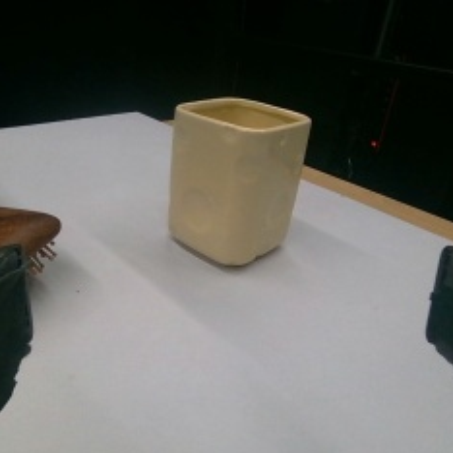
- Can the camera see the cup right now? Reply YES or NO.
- YES.
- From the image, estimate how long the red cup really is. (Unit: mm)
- The camera can't see the red cup from here.
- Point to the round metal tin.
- This image doesn't seem to have a round metal tin in it.
